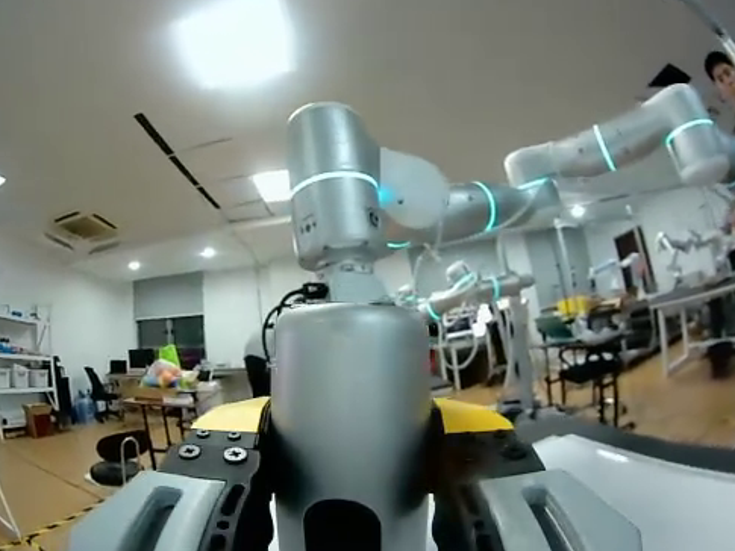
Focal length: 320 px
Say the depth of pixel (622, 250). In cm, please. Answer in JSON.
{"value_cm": 495.8}

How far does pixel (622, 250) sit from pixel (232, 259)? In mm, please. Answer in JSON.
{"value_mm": 7284}

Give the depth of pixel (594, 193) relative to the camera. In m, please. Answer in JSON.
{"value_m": 4.103}

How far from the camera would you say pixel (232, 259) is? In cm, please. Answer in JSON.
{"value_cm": 478.3}

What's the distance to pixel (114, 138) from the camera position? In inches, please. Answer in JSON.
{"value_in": 68.5}

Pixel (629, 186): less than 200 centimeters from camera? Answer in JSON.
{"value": false}

